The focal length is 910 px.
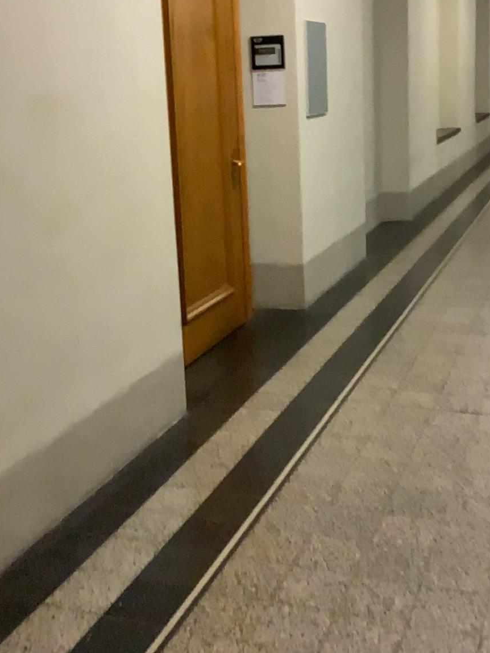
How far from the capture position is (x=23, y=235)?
298cm

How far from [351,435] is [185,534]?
3.25 ft

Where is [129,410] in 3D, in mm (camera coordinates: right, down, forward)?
(-466, 335, 3772)

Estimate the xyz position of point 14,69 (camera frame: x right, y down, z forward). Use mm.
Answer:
(-734, -816, 2854)

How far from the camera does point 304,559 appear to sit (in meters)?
2.97

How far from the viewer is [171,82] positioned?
4.60 metres

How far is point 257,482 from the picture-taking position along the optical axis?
3520 millimetres

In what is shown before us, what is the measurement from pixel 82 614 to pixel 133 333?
1278 mm

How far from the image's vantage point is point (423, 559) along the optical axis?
9.60ft

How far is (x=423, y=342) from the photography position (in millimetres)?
4980

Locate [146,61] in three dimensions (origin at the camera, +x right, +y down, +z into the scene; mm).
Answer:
(-393, -1056, 3556)

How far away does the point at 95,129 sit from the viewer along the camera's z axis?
3358 mm

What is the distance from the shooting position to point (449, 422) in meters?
3.95

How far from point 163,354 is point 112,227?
728 mm

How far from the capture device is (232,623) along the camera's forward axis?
266 cm
